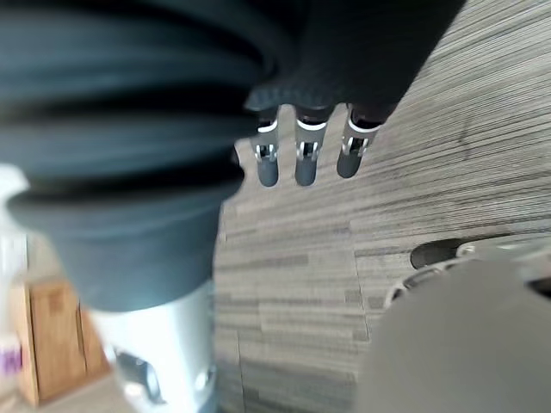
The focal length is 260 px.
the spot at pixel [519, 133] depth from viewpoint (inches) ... 17.9
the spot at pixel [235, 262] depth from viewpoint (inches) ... 34.8
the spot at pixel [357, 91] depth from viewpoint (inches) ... 3.2
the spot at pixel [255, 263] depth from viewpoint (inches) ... 32.6
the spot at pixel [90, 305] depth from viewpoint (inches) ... 2.6
